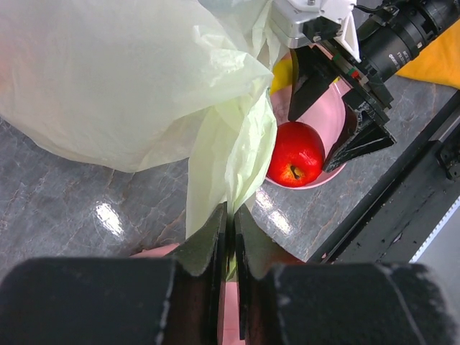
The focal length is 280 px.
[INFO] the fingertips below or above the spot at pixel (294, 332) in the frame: above
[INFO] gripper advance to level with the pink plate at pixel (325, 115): 248 millimeters
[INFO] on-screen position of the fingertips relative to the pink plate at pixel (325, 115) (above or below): below
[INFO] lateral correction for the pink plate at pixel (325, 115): right
